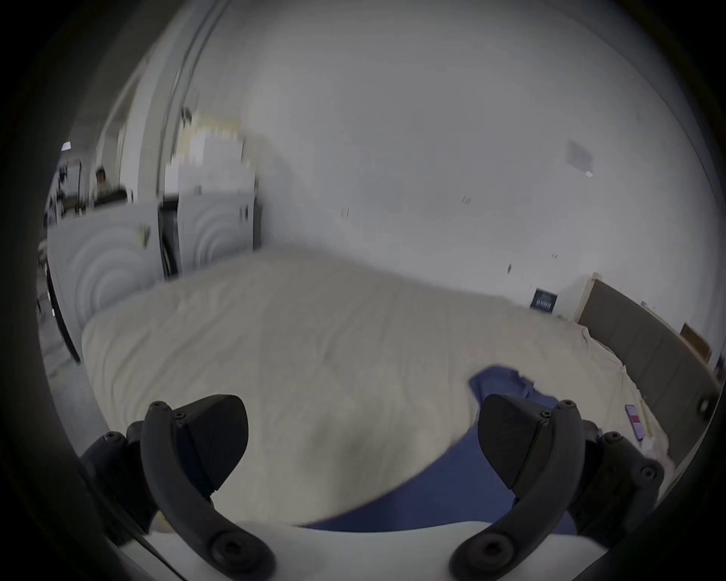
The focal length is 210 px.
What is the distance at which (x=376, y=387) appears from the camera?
0.42m

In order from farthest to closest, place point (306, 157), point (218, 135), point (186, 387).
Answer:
point (306, 157)
point (218, 135)
point (186, 387)

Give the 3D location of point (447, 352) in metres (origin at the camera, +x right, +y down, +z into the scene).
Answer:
(0.236, 0.174, 0.561)

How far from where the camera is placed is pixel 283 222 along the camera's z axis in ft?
4.29

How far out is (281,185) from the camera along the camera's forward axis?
4.000 ft

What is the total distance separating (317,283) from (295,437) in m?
0.63

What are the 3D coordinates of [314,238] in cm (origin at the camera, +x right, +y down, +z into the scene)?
(-30.7, -32.9, 128.3)

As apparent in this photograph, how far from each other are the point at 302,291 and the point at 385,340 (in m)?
0.36

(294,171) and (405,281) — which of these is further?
(294,171)

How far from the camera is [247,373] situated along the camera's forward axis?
0.39m

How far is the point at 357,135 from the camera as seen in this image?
0.99 m

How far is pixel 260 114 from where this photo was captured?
1058 millimetres

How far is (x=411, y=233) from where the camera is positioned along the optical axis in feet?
3.65

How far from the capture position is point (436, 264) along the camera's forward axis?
44.48 inches

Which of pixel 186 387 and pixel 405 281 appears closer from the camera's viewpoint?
pixel 186 387

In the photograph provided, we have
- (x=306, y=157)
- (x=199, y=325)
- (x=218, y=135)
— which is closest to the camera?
(x=199, y=325)

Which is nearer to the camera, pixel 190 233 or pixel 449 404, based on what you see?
pixel 449 404

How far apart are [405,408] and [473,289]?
940 mm

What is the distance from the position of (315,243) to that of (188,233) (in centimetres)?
74.3

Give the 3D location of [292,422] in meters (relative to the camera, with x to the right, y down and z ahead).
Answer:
(-0.124, 0.228, 0.314)

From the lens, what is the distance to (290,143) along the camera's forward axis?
109.9 cm

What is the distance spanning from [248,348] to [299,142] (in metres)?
1.24

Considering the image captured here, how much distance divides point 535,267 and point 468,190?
582mm
